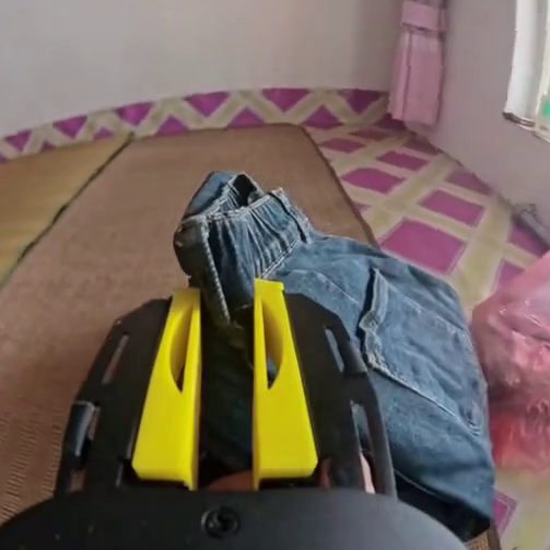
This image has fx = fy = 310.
### Along the viewing direction, how far away is the spot at (266, 320), in centimetres? Tell me briefly.
The spot at (266, 320) sits about 10 centimeters away.

### I'm checking: the spot at (154, 180) further than 70 centimeters from the camera?
Yep.

### depth from camera for the spot at (255, 105)
Measure in centimetres. Tell me briefly.
Estimated at 154 centimeters.

### Work out how far the spot at (129, 109) is from the camera's viewpoint. Measure in centimetres. Tell me briefly.
About 148 centimeters.

